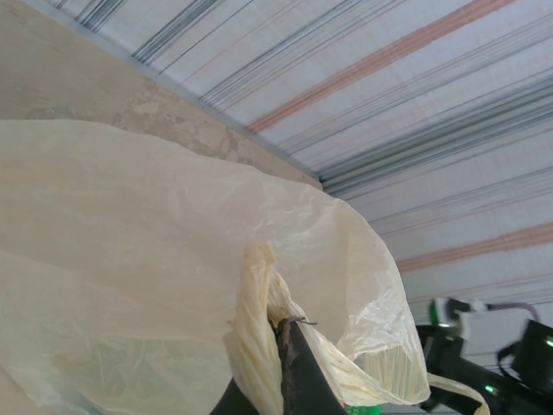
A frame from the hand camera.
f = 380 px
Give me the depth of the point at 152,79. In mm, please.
572 mm.
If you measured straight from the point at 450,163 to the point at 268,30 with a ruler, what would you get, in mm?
507 mm.
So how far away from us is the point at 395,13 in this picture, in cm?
55.7 cm.
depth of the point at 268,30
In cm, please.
56.1 cm.
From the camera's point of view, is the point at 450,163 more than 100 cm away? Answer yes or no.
No.
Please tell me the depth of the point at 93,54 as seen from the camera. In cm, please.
48.6 cm.
